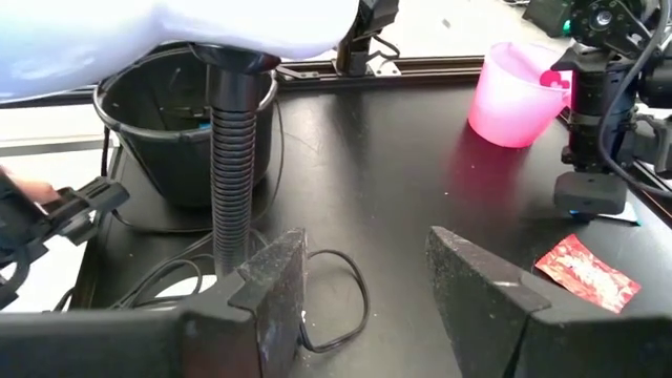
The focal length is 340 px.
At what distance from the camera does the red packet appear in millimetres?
395
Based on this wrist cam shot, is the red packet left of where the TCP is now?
no
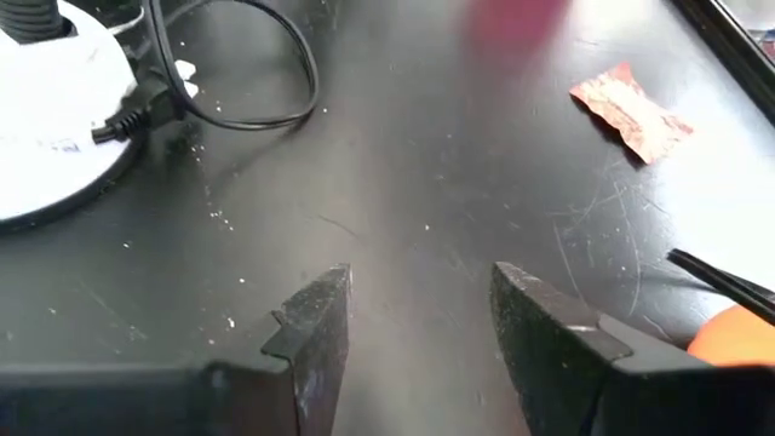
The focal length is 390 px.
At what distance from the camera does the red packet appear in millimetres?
325
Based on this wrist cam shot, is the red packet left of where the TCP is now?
no
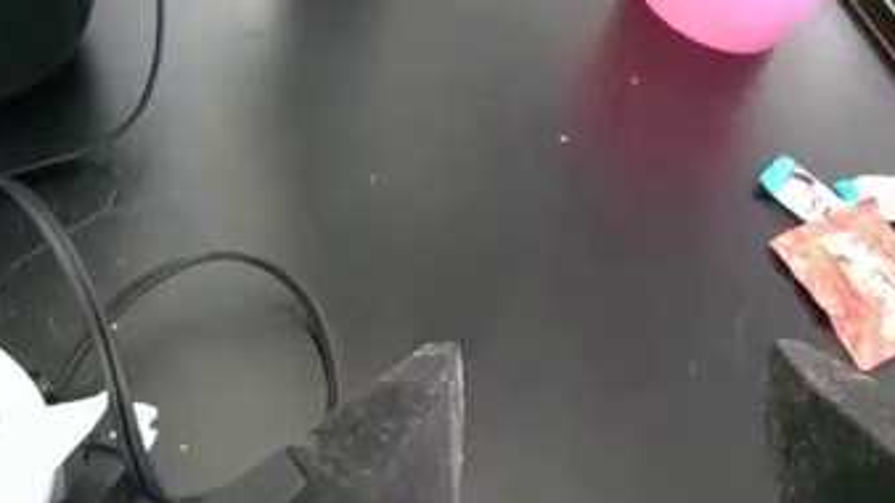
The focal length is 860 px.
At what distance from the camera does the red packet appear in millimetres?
450
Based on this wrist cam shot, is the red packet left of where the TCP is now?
no
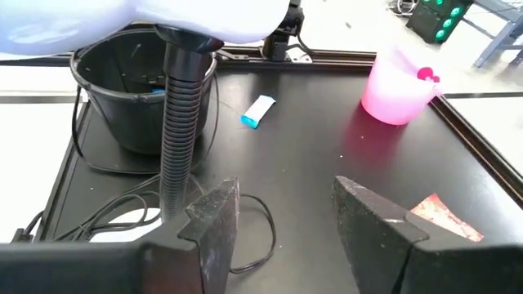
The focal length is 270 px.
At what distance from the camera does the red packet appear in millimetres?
410
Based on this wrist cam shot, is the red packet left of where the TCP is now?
no
